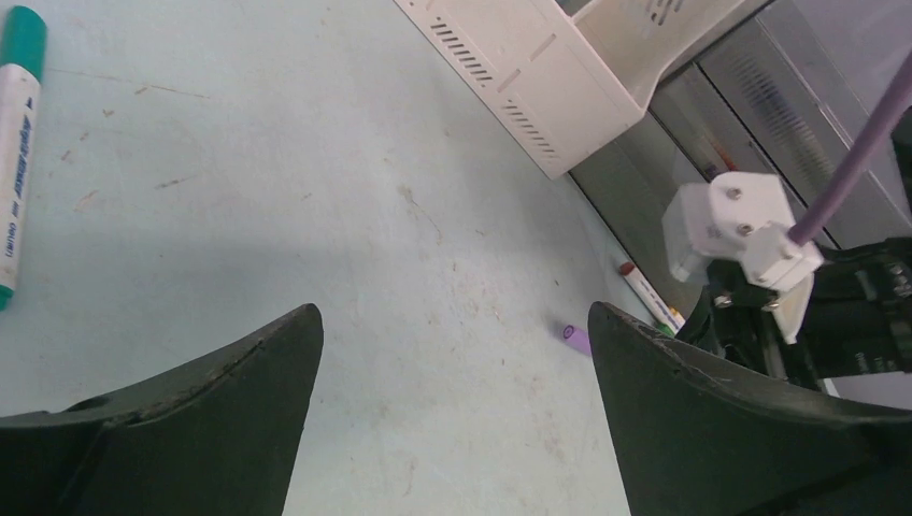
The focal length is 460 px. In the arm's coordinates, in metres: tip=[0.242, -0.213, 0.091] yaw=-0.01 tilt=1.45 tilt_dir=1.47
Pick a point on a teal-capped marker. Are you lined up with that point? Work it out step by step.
Teal-capped marker: pixel (24, 42)
Spot straight below the gripper: (342, 377)
Error right in the picture ~ -0.150 m
Error up in the picture ~ 0.101 m
Picture right, in the arm's axes = (cos(yaw), sin(yaw)) = (cos(-0.01), sin(-0.01)) = (1.000, -0.010)
Picture up, in the arm's axes = (-sin(yaw), cos(yaw)) = (0.010, 1.000)
Move = error right * picture right + error up * picture up = -0.150 * (1.000, -0.010) + 0.101 * (0.010, 1.000) = (-0.149, 0.103) m
New position = tip + move = (0.242, -0.213) + (-0.149, 0.103) = (0.093, -0.110) m
Length of the move = sqrt((-0.149)**2 + 0.103**2) = 0.181 m
Lined up (within 0.02 m)? 0.181 >= 0.02, so no
